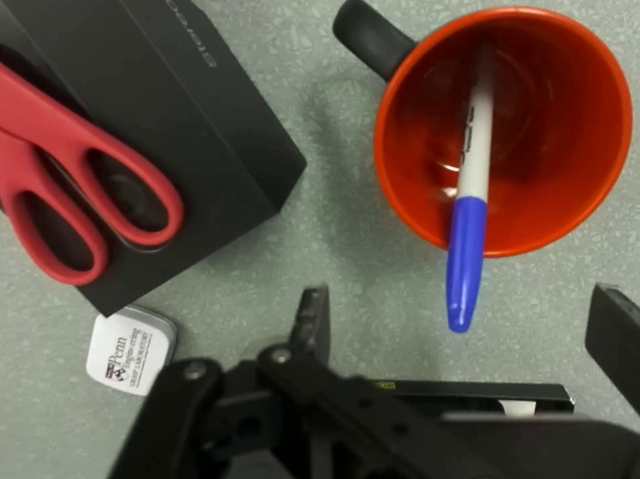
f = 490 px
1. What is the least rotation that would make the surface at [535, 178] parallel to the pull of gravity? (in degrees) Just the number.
7
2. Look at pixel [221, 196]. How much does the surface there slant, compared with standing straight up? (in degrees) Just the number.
88
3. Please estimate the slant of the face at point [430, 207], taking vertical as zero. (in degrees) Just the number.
4
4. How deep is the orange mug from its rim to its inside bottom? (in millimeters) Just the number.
75
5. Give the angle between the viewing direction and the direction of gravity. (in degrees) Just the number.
25
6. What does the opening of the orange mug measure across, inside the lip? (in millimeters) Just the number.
82
